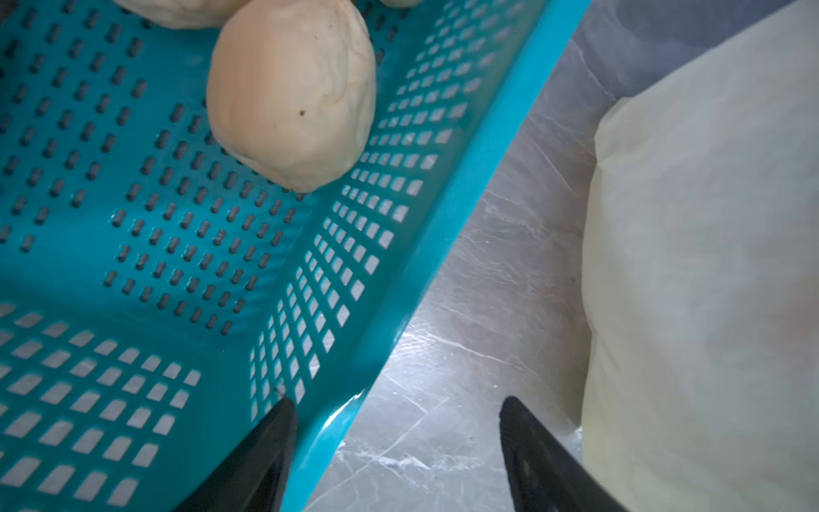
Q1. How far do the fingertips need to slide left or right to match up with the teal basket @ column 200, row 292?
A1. 119 mm to the left.

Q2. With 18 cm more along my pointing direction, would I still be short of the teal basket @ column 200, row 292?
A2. No.

